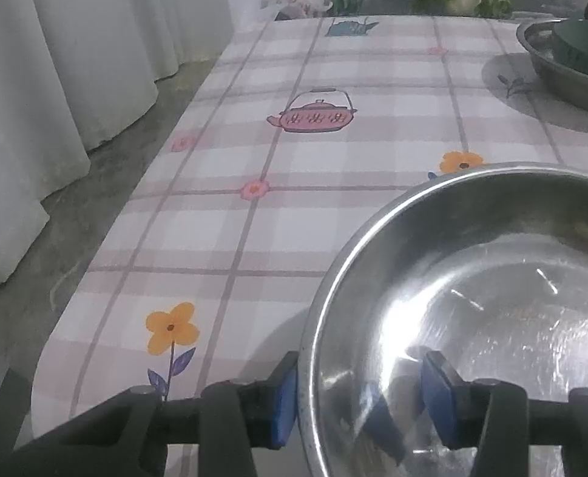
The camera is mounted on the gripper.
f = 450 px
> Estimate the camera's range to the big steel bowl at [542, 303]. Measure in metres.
Around 0.170 metres.
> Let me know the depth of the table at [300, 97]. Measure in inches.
Close to 15.9 inches.
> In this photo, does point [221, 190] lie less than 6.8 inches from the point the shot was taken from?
No
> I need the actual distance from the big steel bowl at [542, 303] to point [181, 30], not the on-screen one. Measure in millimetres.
Roughly 1814 millimetres in a straight line.
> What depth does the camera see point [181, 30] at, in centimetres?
About 165.7 centimetres from the camera.
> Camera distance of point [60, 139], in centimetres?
Close to 118.4 centimetres.
